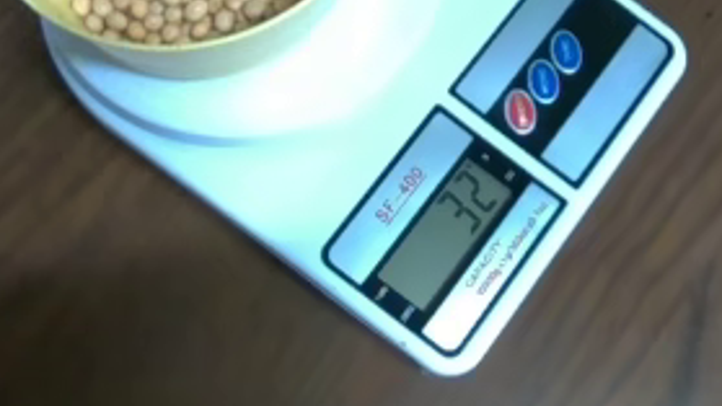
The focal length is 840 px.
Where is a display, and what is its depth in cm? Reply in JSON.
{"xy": [464, 210], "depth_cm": 28.0}
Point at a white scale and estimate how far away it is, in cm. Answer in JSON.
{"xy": [412, 171], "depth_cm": 28.1}
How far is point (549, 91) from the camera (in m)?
0.293
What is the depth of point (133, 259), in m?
0.293
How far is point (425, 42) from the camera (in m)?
0.293
